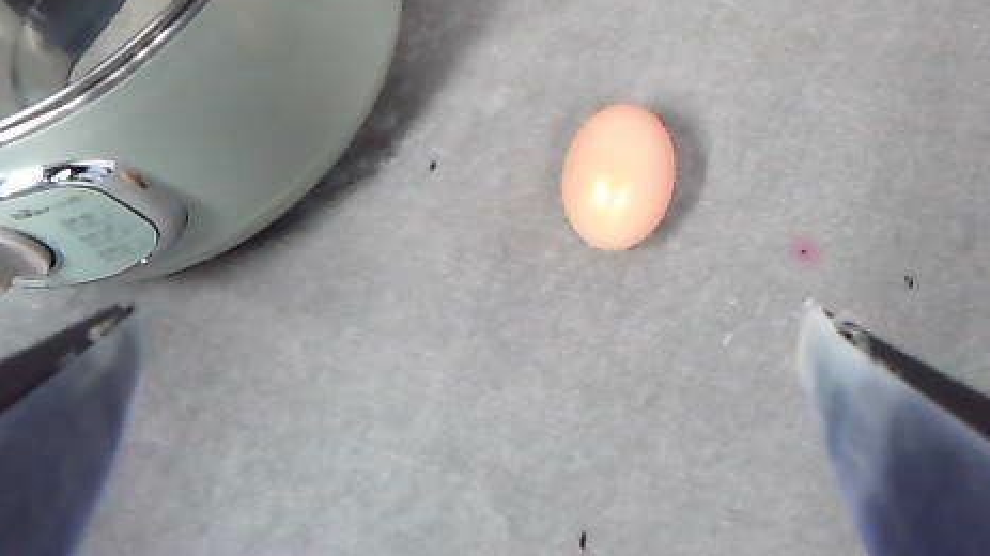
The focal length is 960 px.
Tell me the width of the egg at (621, 157) in the real world. Reply in plain English.
I'd say 0.042 m.
Estimate how far from the lens the egg at (621, 157) is. Reply in plain English.
About 0.361 m.
